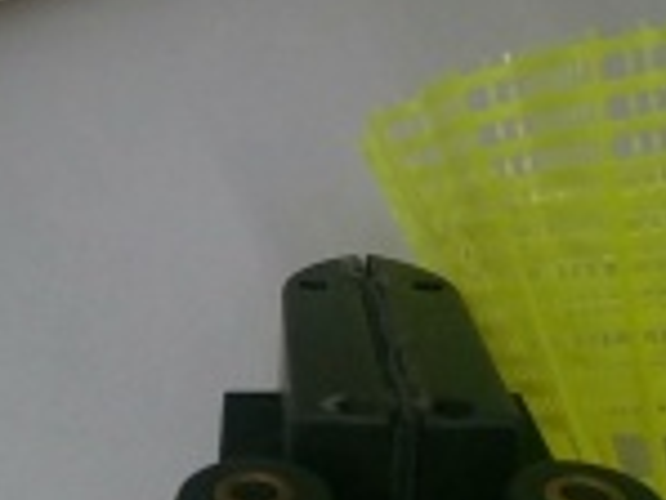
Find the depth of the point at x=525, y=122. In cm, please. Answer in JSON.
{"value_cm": 11.9}
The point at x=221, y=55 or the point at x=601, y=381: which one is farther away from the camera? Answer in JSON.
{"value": "point at x=221, y=55"}
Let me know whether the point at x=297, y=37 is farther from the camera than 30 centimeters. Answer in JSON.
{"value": false}
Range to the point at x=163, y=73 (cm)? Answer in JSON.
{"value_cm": 14.9}
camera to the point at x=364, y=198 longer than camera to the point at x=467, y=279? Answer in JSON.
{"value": true}
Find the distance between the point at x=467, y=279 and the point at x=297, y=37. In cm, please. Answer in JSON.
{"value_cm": 5.9}
